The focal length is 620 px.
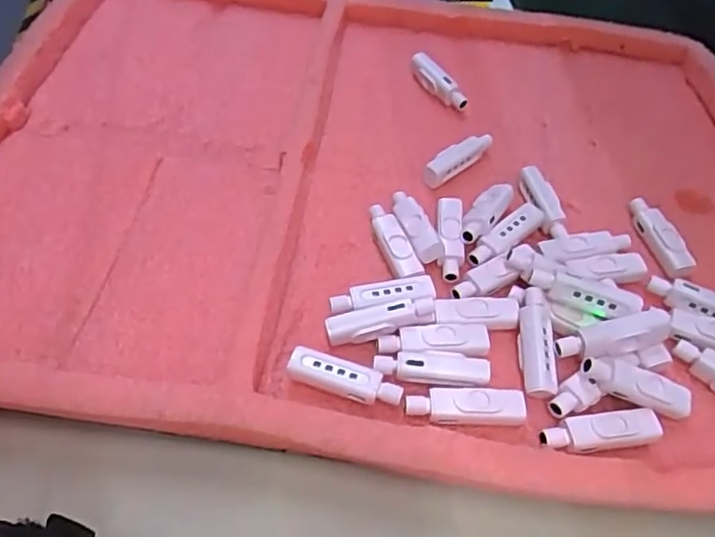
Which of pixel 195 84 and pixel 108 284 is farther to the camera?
pixel 195 84

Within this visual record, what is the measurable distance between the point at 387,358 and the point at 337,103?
0.206 metres

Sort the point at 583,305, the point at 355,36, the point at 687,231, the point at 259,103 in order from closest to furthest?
the point at 583,305 < the point at 687,231 < the point at 259,103 < the point at 355,36

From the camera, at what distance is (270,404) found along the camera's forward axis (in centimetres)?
28.2

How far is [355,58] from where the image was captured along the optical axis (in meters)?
0.461

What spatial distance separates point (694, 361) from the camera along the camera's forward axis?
317mm

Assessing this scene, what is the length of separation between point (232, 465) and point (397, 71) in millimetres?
301

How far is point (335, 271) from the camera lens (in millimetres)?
352

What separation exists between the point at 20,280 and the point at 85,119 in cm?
12.9

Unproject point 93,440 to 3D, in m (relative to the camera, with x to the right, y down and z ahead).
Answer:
(-0.126, 0.082, 0.295)

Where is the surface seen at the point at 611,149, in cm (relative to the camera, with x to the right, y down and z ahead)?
(17.8, -8.3, 43.3)

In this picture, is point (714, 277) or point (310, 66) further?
point (310, 66)

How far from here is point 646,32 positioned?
516 mm

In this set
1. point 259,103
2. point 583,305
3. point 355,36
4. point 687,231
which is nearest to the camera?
point 583,305

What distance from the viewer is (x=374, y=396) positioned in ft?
0.975

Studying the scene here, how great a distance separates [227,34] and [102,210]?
0.645ft

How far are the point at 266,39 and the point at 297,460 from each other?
0.326 m

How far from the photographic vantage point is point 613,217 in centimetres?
39.0

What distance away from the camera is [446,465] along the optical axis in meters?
0.267

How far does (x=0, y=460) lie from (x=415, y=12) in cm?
43.1

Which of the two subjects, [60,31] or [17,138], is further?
[60,31]

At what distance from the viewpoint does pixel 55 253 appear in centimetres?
34.4

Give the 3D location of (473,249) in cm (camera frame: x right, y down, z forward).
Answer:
(6.6, -1.1, 35.2)
